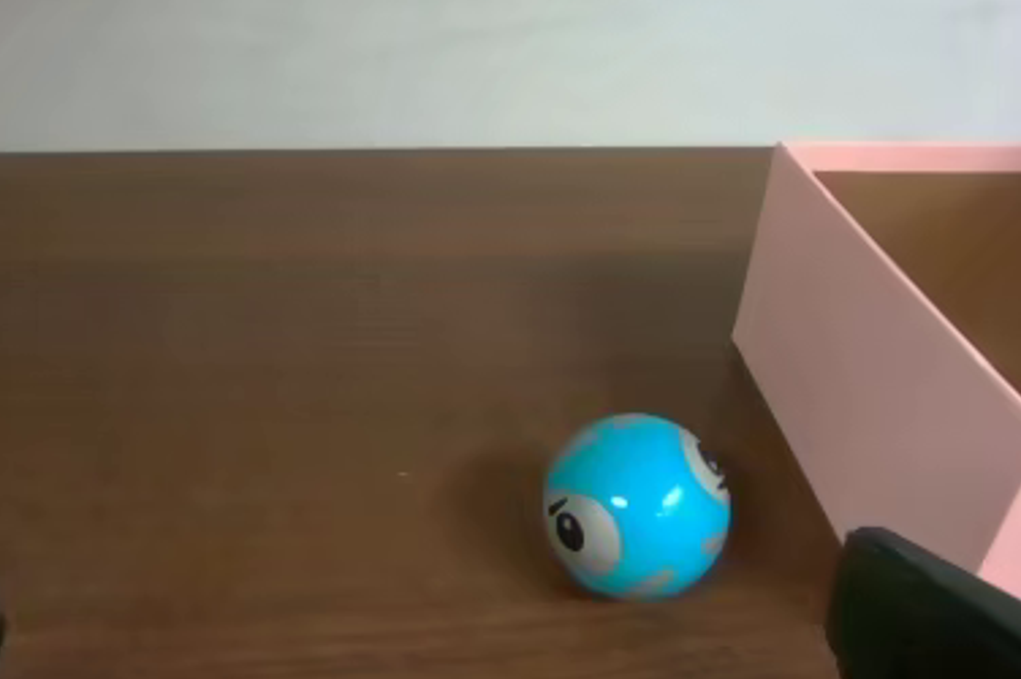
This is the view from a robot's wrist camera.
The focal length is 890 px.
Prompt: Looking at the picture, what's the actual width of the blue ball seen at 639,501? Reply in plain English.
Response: The estimated width of the blue ball seen at 639,501 is 5.6 cm.

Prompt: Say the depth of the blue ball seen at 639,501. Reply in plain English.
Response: In camera coordinates, the blue ball seen at 639,501 has a depth of 26.4 cm.

